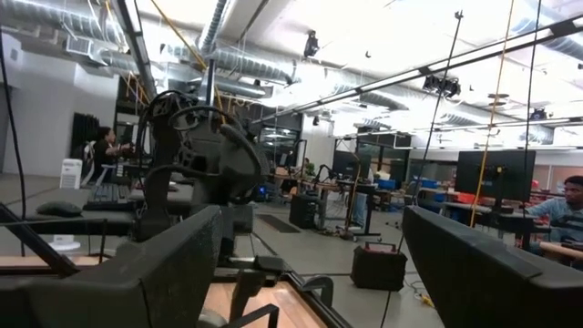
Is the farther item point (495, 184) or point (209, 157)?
point (495, 184)

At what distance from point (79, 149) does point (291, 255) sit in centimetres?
385.5

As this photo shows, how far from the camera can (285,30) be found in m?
3.857

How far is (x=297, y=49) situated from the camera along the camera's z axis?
424.6cm

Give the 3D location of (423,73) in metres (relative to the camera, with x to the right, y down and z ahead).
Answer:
(1.505, -1.038, 3.312)

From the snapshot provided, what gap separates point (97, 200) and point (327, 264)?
8.202 ft

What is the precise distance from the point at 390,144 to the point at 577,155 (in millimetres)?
2549

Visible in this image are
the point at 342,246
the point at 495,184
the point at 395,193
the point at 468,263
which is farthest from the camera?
the point at 395,193

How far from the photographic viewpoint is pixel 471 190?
237.9 centimetres

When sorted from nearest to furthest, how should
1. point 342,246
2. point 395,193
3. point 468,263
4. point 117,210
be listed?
point 468,263 → point 117,210 → point 342,246 → point 395,193

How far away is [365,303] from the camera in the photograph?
2.412 meters

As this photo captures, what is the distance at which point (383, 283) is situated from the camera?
2738 millimetres

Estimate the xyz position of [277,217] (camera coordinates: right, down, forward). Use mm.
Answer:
(-203, 881, 5061)

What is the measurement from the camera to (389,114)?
16.574ft

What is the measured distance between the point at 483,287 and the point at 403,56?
4478 millimetres

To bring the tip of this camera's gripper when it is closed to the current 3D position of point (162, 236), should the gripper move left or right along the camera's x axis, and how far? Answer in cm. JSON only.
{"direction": "left", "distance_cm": 4.3}

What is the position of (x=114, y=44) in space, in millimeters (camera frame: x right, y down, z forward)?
(-2373, -1647, 3982)

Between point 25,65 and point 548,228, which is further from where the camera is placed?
point 25,65

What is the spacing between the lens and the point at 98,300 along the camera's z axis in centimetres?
4.6

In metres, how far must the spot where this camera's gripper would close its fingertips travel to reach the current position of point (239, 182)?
0.242

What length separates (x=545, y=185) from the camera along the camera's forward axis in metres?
4.396

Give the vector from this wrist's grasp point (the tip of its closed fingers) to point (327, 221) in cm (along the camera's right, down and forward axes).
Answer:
(59.6, 87.5, 460.1)

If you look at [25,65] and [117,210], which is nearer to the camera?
[117,210]

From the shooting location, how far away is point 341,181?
4377 millimetres

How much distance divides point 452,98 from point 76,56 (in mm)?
5998

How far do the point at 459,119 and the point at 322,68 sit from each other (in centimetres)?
241.9

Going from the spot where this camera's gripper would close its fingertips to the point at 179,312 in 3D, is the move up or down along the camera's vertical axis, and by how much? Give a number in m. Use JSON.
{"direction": "down", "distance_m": 0.018}
